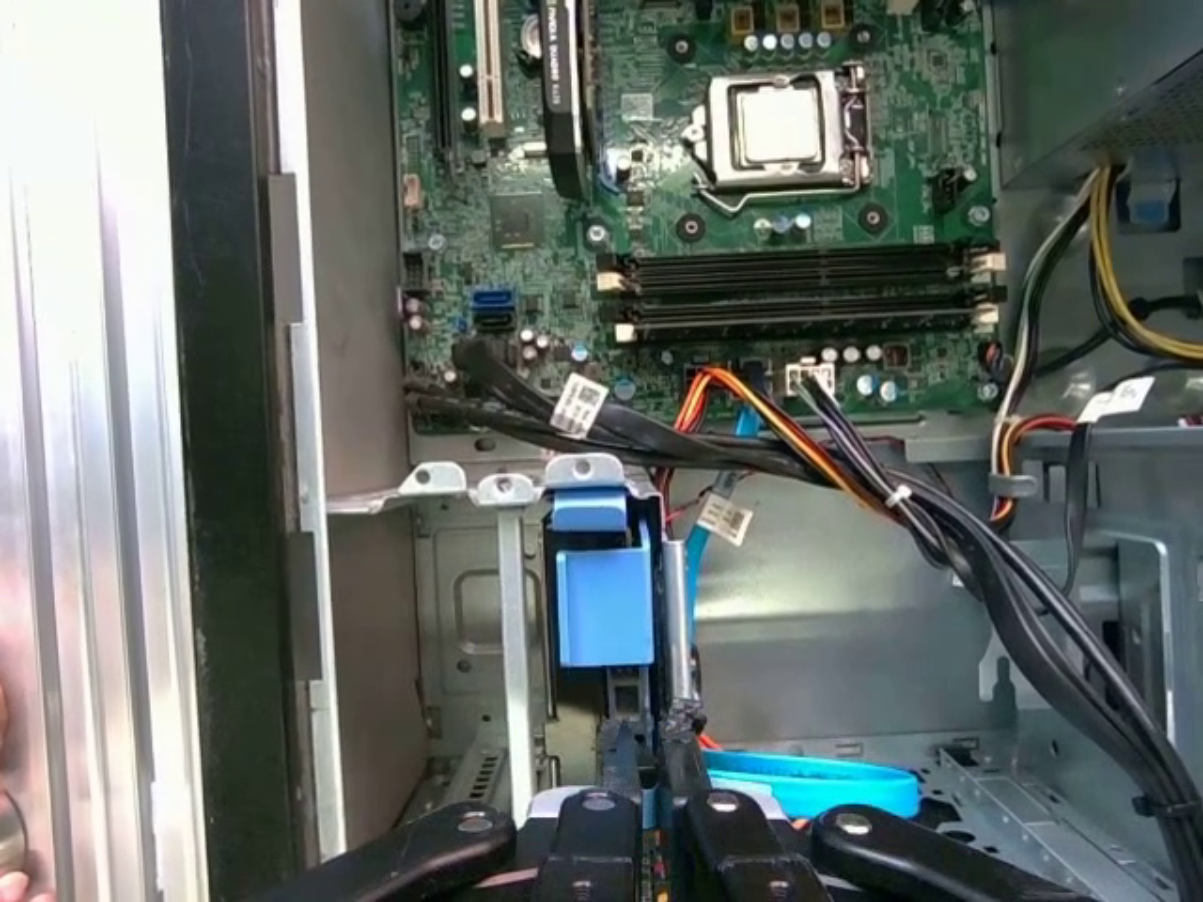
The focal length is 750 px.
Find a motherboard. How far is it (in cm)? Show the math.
Pixel: (653, 188)
Edge pixels: (401, 210), (993, 210)
Apparent size = 993 − 401 = 592 px
True size ≈ 24.4 cm
Distance = focal length × true size / apparent size = 750 × 24.4 / 592 = 30.9 cm
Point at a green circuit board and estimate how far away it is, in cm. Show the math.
Pixel: (485, 220)
Edge pixels: (401, 209), (991, 209)
Apparent size = 991 − 401 = 590 px
True size ≈ 24.4 cm
Distance = focal length × true size / apparent size = 750 × 24.4 / 590 = 31.0 cm
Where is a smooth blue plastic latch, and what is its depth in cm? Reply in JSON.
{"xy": [809, 788], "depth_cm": 17.8}
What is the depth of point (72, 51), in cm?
32.7
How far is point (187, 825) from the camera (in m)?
0.330
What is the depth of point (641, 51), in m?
0.307
